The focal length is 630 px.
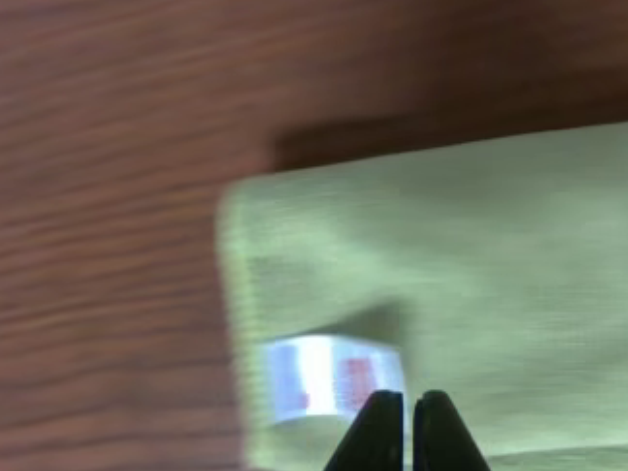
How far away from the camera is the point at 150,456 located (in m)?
0.211

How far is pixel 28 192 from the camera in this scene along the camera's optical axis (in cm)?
21.7

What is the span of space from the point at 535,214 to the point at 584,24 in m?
0.060

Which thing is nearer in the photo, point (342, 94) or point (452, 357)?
point (452, 357)

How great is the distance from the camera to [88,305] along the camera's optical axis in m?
0.214

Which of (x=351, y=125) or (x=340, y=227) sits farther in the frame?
(x=351, y=125)

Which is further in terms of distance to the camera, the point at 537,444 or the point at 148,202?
the point at 148,202

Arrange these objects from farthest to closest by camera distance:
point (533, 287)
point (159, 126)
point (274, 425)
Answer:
point (159, 126)
point (274, 425)
point (533, 287)

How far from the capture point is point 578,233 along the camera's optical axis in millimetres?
146

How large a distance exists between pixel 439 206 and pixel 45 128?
13.3 cm

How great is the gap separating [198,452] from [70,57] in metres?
0.131

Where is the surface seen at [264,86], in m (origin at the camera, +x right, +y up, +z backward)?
(-0.014, 0.045, -0.192)

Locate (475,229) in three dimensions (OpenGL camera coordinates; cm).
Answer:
(4.0, 0.1, -15.3)

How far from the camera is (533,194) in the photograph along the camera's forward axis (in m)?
0.149

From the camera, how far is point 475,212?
15.3 centimetres

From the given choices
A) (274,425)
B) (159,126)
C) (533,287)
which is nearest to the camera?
(533,287)

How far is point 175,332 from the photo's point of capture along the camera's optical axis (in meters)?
0.206

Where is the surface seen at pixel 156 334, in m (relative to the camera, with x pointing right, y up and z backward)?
(-0.048, -0.031, -0.208)

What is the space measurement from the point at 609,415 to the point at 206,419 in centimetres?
12.0

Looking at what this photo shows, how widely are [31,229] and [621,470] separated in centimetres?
19.2

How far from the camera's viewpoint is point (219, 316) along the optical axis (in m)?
0.201

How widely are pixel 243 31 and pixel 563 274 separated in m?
0.118

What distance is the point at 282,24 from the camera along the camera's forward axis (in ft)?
0.621
